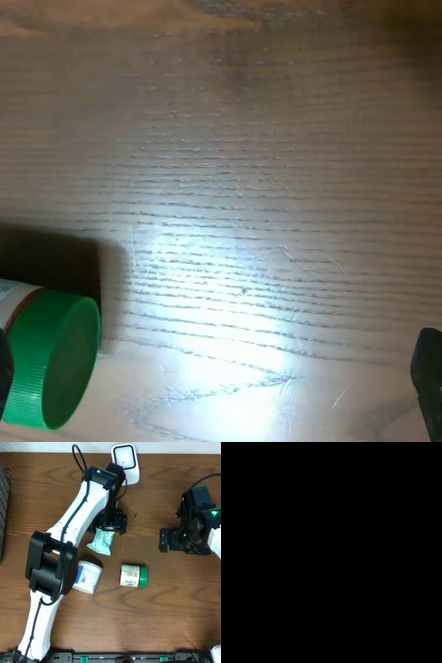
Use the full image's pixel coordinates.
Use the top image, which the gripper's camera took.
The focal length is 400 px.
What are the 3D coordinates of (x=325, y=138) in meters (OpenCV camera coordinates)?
(0.048, -0.038, 0.184)

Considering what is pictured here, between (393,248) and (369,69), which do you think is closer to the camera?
(369,69)

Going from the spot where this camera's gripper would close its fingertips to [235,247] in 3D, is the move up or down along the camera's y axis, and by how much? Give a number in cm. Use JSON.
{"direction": "up", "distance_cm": 2.1}

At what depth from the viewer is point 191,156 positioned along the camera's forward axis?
195 millimetres

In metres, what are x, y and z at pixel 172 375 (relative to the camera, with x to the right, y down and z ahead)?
(-0.029, 0.092, 0.236)

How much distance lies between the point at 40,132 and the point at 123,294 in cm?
9.7

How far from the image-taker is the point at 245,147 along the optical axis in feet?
0.625

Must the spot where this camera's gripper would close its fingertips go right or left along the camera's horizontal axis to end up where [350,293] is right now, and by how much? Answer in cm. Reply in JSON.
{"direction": "right", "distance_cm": 7.0}

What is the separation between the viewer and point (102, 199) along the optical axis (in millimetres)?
208

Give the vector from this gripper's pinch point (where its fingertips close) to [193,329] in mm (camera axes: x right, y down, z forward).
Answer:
(-12, 27, 130)

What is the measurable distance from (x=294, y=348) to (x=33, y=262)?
15.5 centimetres

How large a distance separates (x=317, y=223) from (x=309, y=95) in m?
0.061

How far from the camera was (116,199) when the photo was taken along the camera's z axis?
207 millimetres

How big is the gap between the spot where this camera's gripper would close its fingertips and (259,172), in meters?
0.116

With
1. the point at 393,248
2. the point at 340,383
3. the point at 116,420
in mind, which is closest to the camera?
the point at 393,248

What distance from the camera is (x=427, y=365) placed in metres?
0.088

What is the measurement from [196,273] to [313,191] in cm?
7.4

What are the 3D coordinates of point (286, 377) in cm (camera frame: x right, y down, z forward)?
(3.7, 8.9, 22.7)

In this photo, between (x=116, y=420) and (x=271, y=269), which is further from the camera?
(x=116, y=420)

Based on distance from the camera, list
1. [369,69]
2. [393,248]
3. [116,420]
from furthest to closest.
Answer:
[116,420]
[393,248]
[369,69]

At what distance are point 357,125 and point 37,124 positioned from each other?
157mm

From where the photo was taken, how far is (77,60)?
0.614 feet

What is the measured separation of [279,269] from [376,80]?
99 mm

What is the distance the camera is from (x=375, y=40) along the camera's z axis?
17.0 centimetres

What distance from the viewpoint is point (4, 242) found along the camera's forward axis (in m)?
0.223

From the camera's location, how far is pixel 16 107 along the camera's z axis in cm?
19.8

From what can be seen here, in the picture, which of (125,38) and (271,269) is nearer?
(125,38)
